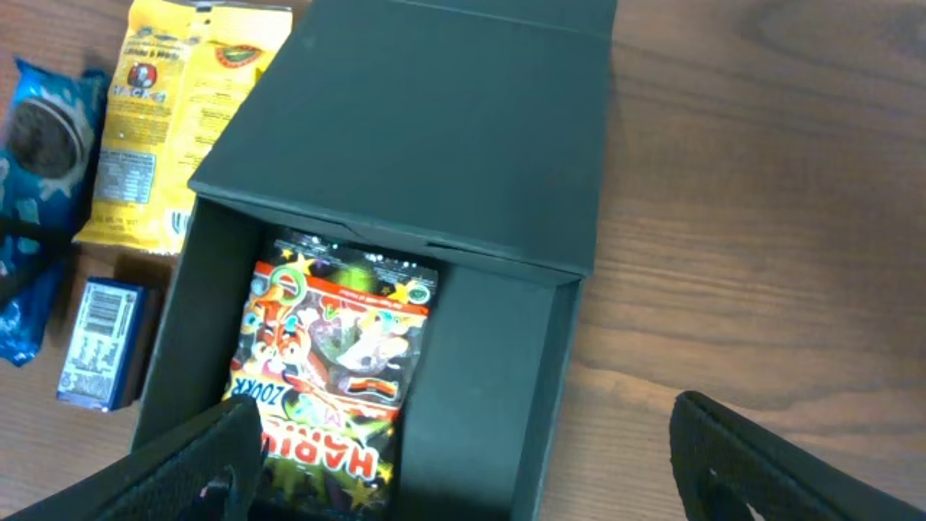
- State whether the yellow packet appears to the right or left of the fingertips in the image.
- Left
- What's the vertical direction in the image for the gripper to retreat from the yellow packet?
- Down
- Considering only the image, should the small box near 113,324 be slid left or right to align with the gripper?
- Right
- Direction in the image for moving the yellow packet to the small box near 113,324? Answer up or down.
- Down
